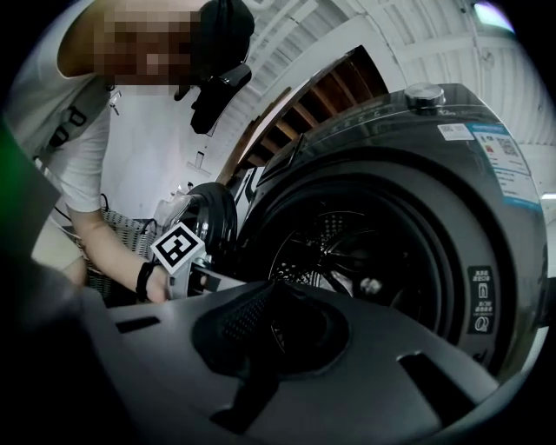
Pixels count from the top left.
Please report the distance between the lens and the surface at 361,113.
A: 175 mm B: 297 mm C: 504 mm

A

Where along the depth axis is the surface at 191,235, counting from the camera?
A: 88 mm B: 180 mm

B

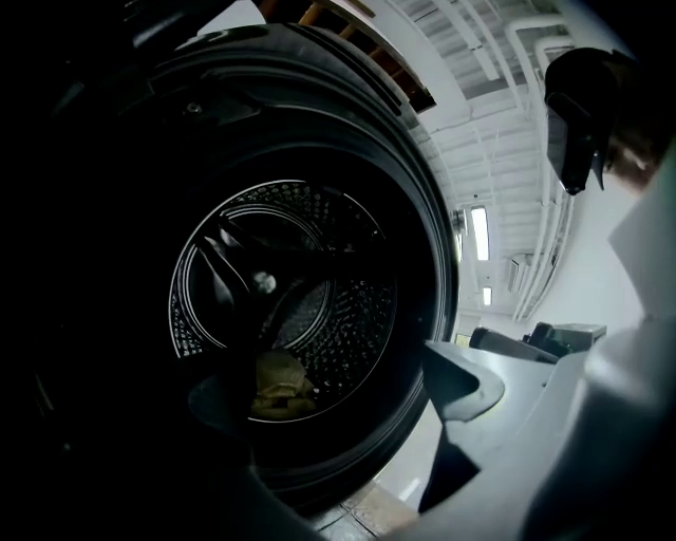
Please report the distance between the lens and the surface at 440,304.
A: 153 mm B: 245 mm C: 393 mm D: 629 mm

B

Where along the depth axis is the surface at 434,308, counting from the camera?
A: 529 mm B: 242 mm

B

